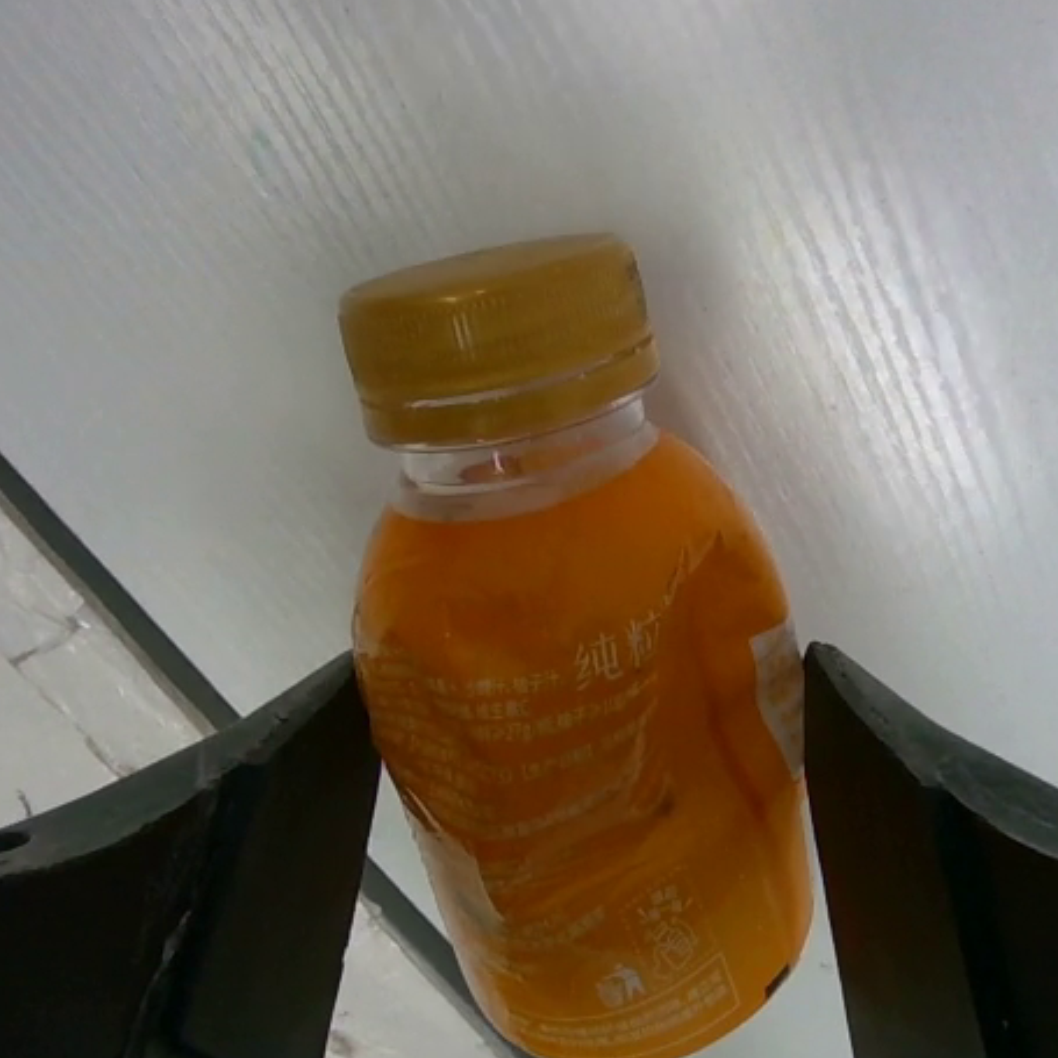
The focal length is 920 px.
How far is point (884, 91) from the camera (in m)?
0.144
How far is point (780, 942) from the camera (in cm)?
14.2
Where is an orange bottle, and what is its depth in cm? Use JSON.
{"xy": [580, 656], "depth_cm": 11.4}
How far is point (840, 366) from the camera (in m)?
0.163
